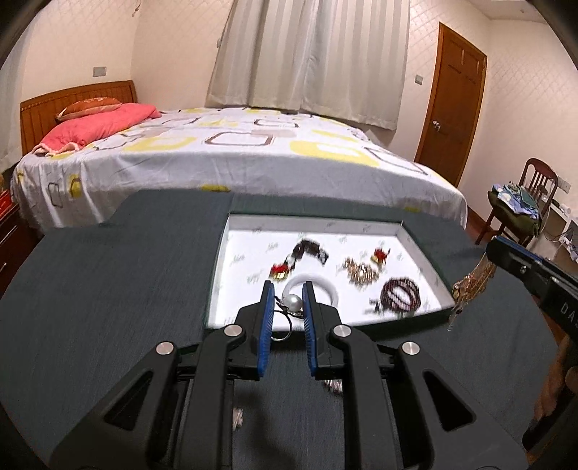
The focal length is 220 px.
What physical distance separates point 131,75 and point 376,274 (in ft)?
8.175

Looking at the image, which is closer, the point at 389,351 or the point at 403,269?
the point at 389,351

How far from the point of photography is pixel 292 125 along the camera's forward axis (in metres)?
1.041

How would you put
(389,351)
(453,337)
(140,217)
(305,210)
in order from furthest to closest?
1. (305,210)
2. (140,217)
3. (453,337)
4. (389,351)

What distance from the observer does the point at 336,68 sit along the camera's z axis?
4.665ft

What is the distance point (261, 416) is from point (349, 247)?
288 mm

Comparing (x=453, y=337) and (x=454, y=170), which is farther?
(x=454, y=170)

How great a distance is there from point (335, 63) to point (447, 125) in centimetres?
137.8

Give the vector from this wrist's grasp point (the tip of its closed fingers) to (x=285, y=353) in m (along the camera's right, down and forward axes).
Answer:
(-0.003, 0.089, 0.076)

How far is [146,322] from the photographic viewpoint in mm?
204

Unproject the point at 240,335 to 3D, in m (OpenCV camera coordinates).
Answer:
(-0.018, 0.038, 0.076)

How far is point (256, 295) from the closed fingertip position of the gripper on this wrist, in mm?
145

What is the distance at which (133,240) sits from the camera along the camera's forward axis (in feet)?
1.014

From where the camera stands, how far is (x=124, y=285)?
9.29 inches

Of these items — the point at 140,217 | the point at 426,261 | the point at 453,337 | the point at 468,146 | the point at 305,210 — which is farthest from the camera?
the point at 468,146

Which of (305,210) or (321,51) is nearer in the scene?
(305,210)

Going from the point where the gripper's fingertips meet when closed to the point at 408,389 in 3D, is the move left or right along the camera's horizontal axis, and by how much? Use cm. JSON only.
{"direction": "right", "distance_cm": 3.8}

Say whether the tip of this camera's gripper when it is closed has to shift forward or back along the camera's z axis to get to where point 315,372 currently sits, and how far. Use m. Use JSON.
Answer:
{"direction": "back", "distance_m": 0.065}

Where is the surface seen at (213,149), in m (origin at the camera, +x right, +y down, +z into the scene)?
(-0.204, -0.227, 0.548)

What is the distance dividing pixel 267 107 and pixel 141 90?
128.3 cm

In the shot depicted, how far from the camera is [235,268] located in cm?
29.8

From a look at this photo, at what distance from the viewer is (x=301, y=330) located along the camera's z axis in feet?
0.653

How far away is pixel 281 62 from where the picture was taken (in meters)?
1.394

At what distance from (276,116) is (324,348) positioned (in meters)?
1.505

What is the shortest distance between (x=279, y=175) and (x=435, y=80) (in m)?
2.225

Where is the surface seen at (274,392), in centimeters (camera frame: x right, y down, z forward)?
(-1.4, 14.8, 17.1)

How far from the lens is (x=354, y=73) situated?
1439 millimetres
